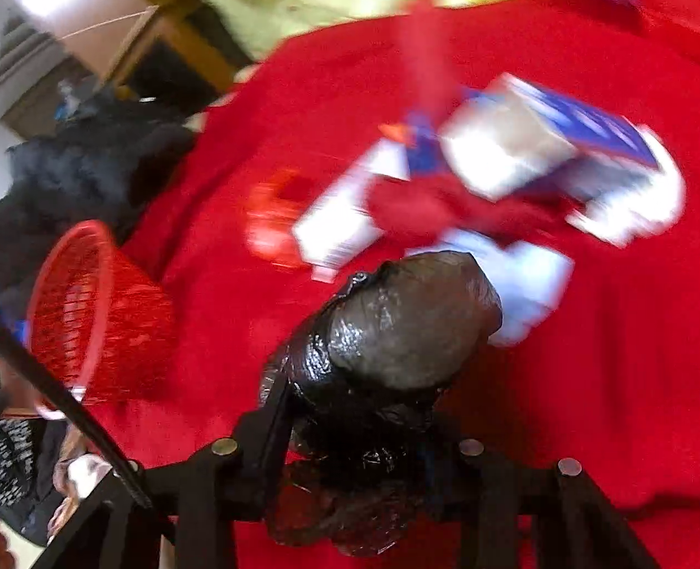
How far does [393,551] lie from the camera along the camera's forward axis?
139 millimetres

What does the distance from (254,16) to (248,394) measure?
105.1 centimetres

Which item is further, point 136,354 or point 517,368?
point 136,354

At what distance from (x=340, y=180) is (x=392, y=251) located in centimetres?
13.5

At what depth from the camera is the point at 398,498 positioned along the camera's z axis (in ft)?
0.291

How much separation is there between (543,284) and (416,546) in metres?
0.147

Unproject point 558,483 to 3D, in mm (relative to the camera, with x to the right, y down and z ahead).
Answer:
(51, 48, 61)

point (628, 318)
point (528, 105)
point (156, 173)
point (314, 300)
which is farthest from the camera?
point (156, 173)

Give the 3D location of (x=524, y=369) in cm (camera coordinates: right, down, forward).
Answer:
(9.0, 4.3, 15.4)

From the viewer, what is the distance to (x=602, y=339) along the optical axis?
135mm

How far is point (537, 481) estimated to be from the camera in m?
0.065

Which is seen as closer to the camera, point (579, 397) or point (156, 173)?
point (579, 397)

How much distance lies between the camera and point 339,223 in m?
0.228

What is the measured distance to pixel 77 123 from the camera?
0.669 m

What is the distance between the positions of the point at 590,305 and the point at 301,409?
0.500ft

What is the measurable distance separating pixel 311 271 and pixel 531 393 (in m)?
0.193

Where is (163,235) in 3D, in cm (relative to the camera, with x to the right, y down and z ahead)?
(-31.0, -8.3, 50.0)

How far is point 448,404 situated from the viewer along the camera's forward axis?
16.9 cm

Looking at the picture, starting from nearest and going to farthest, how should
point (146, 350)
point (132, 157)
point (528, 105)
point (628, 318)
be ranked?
1. point (528, 105)
2. point (628, 318)
3. point (146, 350)
4. point (132, 157)

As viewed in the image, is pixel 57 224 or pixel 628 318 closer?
pixel 628 318

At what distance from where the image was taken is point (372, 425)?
8.9 cm

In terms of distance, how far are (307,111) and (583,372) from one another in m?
0.513

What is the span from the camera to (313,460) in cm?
10.2
